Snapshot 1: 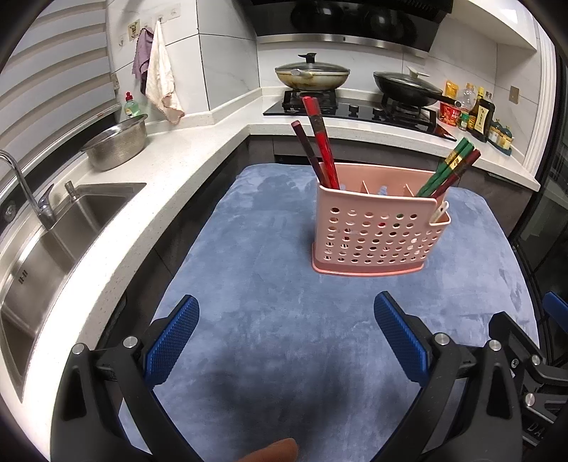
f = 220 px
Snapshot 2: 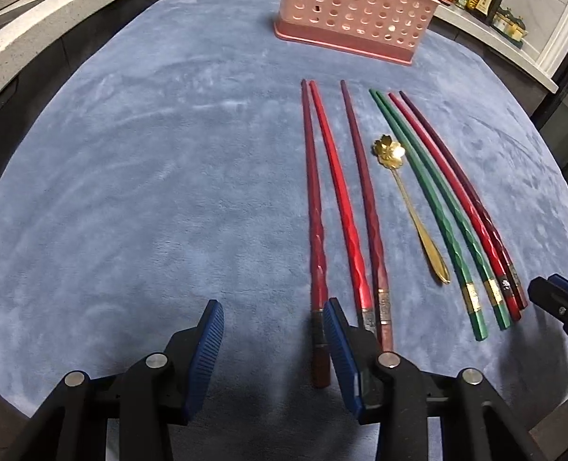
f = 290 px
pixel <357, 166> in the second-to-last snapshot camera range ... 25.1 centimeters.
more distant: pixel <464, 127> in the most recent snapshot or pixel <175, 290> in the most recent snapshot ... Pixel <464, 127> in the most recent snapshot.
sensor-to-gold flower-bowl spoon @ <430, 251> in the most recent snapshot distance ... 17.2 centimeters.
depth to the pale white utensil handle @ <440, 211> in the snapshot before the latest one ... 24.7 centimeters.
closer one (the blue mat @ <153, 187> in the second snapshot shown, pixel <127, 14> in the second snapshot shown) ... The blue mat @ <153, 187> in the second snapshot shown.
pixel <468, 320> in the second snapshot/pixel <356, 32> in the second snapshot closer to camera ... Pixel <468, 320> in the second snapshot.
